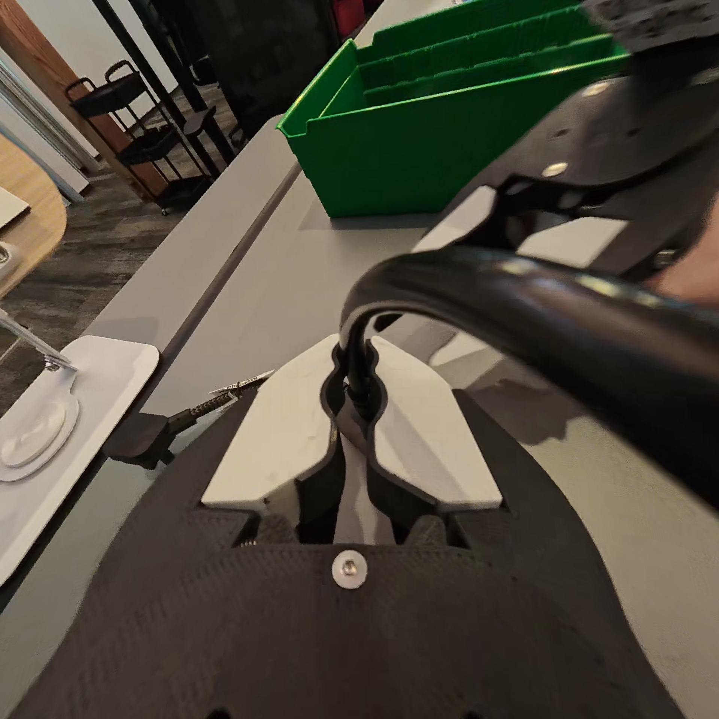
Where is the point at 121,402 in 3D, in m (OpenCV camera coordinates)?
(-0.225, 0.041, 0.285)

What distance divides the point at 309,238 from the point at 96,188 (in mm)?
4224

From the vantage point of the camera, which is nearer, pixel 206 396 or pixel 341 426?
pixel 341 426

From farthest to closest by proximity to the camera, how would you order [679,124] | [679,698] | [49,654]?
[49,654]
[679,698]
[679,124]

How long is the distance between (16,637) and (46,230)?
0.911ft

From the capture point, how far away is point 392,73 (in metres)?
0.38

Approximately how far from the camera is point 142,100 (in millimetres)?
3870

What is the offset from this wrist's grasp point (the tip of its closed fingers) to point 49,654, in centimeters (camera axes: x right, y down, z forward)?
(-19.3, 19.3, 4.5)

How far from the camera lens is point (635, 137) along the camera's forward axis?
10.3 cm

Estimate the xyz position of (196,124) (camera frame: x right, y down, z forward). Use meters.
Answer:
(-0.576, -0.830, 1.066)

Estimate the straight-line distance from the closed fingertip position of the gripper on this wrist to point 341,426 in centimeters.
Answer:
9.2

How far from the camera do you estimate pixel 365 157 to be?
0.28 metres

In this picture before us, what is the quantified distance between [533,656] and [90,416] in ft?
1.22

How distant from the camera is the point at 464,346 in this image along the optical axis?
121 mm

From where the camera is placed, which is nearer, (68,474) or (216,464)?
(216,464)

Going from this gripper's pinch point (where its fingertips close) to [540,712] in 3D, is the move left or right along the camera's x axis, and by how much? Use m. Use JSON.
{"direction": "right", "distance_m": 0.023}

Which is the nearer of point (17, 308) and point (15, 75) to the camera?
point (17, 308)

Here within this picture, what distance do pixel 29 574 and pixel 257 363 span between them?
0.22 metres

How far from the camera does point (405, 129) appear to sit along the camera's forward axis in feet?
0.81

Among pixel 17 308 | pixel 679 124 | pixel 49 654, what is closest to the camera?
pixel 679 124

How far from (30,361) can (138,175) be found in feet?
4.90

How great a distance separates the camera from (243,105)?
48.13 inches

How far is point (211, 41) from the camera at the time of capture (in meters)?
1.10

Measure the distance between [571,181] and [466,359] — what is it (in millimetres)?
114

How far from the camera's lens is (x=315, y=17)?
1.06 m

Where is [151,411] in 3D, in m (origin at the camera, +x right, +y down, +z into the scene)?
(-0.189, 0.048, 0.275)

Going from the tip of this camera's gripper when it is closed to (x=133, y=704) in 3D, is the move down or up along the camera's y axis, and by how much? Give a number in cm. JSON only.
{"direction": "down", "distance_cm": 5.2}
